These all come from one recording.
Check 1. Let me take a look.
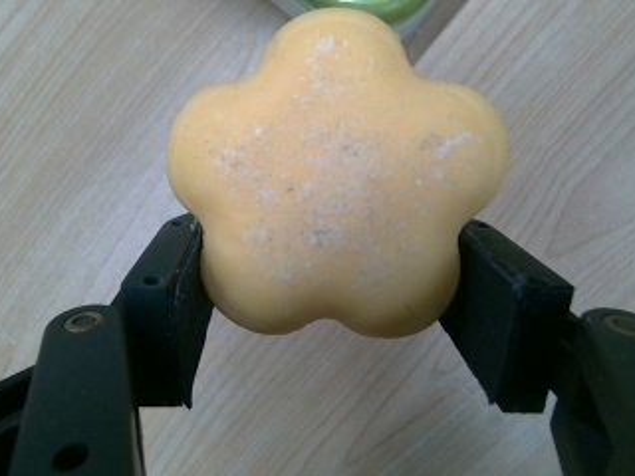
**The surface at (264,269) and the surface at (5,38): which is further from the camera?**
The surface at (5,38)

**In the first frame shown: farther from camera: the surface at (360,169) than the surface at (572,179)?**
No

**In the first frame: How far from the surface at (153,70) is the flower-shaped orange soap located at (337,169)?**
Around 12.1 cm

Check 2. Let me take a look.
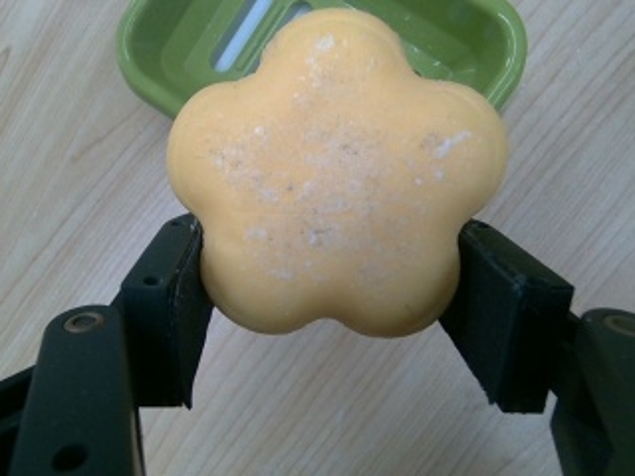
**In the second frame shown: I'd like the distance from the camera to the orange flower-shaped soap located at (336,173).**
Around 6.7 cm

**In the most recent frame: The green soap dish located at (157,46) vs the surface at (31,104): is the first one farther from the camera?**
No

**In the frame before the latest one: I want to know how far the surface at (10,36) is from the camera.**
Around 15.5 cm

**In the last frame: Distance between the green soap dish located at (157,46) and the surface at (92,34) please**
Around 4.9 cm

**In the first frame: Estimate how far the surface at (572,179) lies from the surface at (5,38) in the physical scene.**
Around 21.5 cm

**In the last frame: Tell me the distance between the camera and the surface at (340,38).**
Around 6.6 cm

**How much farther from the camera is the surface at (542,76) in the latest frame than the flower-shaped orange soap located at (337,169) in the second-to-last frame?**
11.1 cm

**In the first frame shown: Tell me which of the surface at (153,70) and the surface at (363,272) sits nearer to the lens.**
The surface at (363,272)

